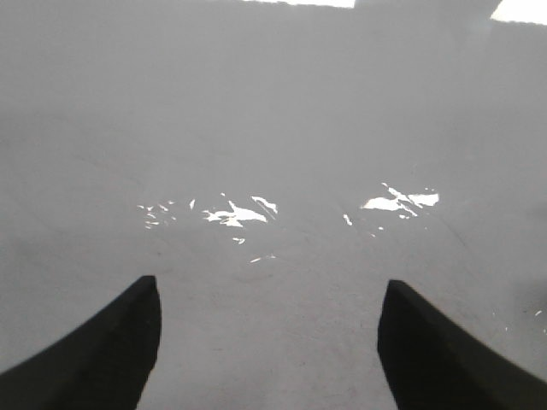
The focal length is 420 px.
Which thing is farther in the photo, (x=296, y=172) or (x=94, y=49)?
(x=296, y=172)

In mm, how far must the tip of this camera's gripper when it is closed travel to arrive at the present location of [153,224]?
109

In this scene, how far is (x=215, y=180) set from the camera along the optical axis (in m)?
0.21

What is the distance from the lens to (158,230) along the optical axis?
20.7cm

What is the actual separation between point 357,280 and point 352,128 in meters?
0.09

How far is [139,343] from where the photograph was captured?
0.09 meters

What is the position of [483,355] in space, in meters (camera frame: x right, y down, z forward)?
(0.039, 0.031, 0.080)

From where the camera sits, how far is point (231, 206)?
219mm

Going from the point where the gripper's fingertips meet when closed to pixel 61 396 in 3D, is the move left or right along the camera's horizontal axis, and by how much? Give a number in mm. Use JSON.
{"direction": "left", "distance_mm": 30}

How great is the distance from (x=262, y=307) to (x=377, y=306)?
72mm

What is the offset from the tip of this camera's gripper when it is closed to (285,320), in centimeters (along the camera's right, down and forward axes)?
(0.7, 4.0, 11.7)

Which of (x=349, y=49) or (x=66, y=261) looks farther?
(x=349, y=49)

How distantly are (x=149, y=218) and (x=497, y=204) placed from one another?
21.8cm

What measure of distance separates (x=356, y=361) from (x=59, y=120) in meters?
0.20

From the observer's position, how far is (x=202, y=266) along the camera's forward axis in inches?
8.49

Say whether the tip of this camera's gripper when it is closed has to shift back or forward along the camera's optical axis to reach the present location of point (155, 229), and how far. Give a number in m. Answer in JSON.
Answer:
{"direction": "forward", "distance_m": 0.091}

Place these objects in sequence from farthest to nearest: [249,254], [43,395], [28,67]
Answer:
[249,254] → [28,67] → [43,395]

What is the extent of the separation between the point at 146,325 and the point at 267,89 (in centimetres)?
15.3

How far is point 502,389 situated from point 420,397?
0.084 ft

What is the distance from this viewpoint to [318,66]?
0.23m

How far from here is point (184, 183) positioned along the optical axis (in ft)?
0.69

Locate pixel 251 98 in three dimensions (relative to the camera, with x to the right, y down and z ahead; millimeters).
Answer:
(-12, -47, 220)

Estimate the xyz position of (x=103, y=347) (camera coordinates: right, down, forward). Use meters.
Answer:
(-0.031, 0.029, 0.077)

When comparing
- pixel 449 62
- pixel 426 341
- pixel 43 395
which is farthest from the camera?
pixel 449 62

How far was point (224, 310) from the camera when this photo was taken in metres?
0.22

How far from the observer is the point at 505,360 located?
0.08 metres

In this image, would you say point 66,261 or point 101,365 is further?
point 66,261
